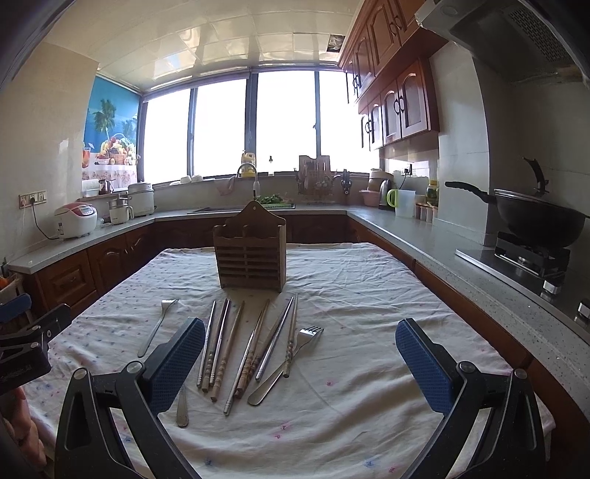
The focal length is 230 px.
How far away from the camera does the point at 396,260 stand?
0.638 metres

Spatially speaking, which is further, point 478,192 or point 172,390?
point 478,192

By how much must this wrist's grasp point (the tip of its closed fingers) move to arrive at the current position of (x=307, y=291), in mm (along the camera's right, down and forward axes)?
(16, 44, 342)

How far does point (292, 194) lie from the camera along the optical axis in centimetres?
194.1

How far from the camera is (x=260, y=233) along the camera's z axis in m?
0.498

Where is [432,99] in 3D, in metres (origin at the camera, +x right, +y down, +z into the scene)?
(0.618, -0.715, 0.743)

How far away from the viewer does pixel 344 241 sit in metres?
1.530

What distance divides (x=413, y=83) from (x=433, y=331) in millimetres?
1197

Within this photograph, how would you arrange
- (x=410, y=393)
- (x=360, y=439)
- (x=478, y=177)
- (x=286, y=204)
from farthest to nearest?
(x=286, y=204) > (x=478, y=177) > (x=410, y=393) > (x=360, y=439)

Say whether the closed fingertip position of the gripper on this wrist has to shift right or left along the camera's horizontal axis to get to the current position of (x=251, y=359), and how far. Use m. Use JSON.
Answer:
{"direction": "left", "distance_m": 0.064}

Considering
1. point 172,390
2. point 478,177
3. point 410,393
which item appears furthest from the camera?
point 478,177

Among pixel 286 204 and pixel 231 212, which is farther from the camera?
pixel 286 204

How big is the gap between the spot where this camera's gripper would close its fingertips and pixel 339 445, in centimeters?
14.7

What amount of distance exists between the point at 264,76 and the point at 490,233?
2385 mm

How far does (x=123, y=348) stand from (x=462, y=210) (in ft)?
3.583

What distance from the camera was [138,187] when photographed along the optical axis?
5.170 ft

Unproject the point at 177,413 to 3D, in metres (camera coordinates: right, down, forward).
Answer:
(-0.132, 0.174, 0.172)

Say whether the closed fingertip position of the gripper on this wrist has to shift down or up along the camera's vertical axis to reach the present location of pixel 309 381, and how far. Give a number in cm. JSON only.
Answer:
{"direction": "down", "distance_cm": 11.6}

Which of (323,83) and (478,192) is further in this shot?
(323,83)

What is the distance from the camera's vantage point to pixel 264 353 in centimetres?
28.9

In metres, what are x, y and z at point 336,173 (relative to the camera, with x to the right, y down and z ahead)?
(0.303, -0.657, 1.781)

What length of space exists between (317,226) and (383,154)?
1178 millimetres

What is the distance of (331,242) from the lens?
1535 millimetres

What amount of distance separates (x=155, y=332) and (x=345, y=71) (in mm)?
2428

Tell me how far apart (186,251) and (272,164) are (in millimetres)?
1573

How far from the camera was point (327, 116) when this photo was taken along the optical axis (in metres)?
1.957

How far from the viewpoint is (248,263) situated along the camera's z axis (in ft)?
1.530
